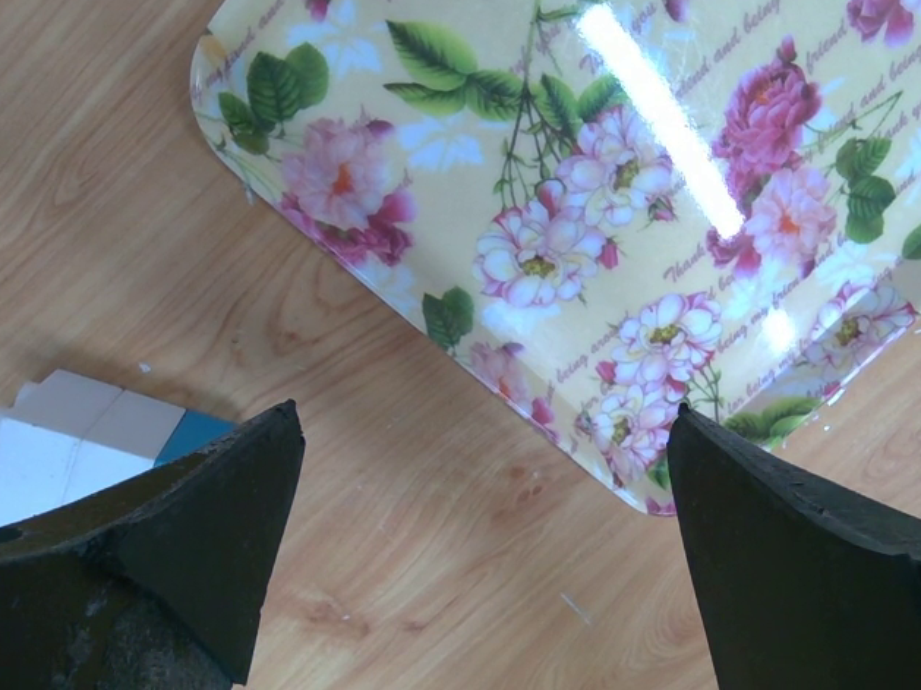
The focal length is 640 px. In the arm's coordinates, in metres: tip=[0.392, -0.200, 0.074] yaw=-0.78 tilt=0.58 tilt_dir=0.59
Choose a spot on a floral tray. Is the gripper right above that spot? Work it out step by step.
Floral tray: pixel (620, 207)
Going straight down, the gripper lands at: (466, 355)
Gap right in the image ≈ 0.048 m
Gap up in the image ≈ 0.043 m
Image right, in the arm's axes = (cos(yaw), sin(yaw)) = (cos(-0.78), sin(-0.78)) = (0.711, -0.703)
Image up, in the arm's axes = (-sin(yaw), cos(yaw)) = (0.703, 0.711)
Move = gap right × image right + gap up × image up = 0.048 × (0.711, -0.703) + 0.043 × (0.703, 0.711) = (0.064, -0.003) m
Goal = tip + move = (0.392, -0.200) + (0.064, -0.003) = (0.456, -0.203) m
Distance to move = √(0.064² + (-0.003)²) = 0.064 m
Lined up (within 0.02 m)? 0.064 ≥ 0.02, so no
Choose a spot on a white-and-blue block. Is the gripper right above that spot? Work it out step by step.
White-and-blue block: pixel (63, 441)
Going straight down, the gripper lands at: (466, 355)
Gap right in the image ≈ -0.109 m
Gap up in the image ≈ -0.015 m
Image right, in the arm's axes = (cos(yaw), sin(yaw)) = (cos(-0.78), sin(-0.78)) = (0.711, -0.703)
Image up, in the arm's axes = (-sin(yaw), cos(yaw)) = (0.703, 0.711)
Move = gap right × image right + gap up × image up = -0.109 × (0.711, -0.703) + (-0.015) × (0.703, 0.711) = (-0.088, 0.066) m
Goal = tip + move = (0.392, -0.200) + (-0.088, 0.066) = (0.304, -0.134) m
Distance to move = √((-0.088)² + 0.066²) = 0.110 m
Lined up (within 0.02 m)? 0.110 ≥ 0.02, so no
